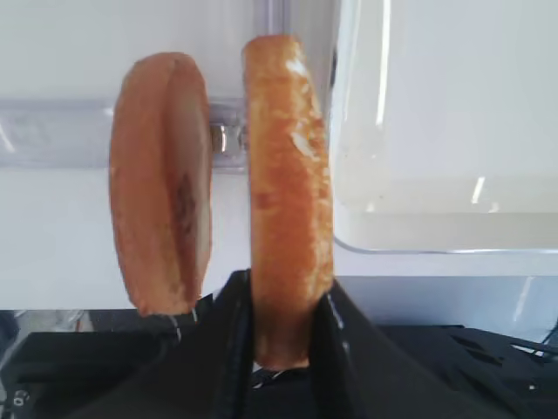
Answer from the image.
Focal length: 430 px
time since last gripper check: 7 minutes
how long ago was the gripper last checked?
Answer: 7 minutes ago
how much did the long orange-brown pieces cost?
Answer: can't tell from a photo
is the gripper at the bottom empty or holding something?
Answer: it's holding a long orange-brown piece.
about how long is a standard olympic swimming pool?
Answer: an olympic pool is 50 meters long.
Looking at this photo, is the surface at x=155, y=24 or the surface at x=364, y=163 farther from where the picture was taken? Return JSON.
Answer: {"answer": "surface at x=364, y=163"}
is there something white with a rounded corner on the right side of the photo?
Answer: yes, there is
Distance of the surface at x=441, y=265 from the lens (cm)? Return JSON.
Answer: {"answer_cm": 25.6}
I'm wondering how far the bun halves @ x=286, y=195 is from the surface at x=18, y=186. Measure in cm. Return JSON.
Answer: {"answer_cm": 19.1}
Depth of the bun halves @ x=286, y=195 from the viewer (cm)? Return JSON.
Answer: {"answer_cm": 8.7}
